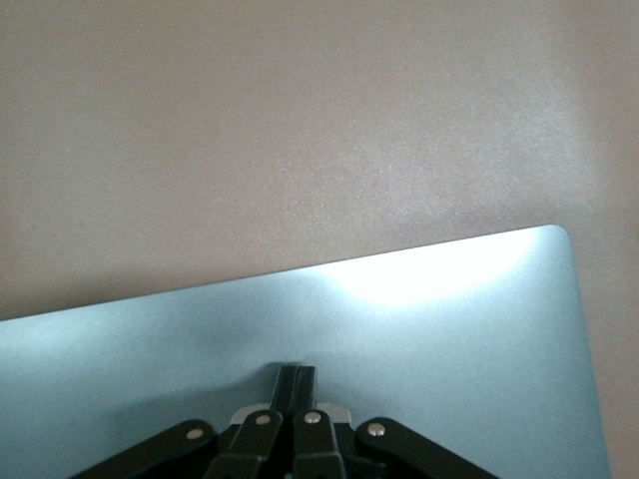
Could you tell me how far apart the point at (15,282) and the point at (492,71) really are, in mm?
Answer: 250
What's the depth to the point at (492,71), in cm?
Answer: 19.7
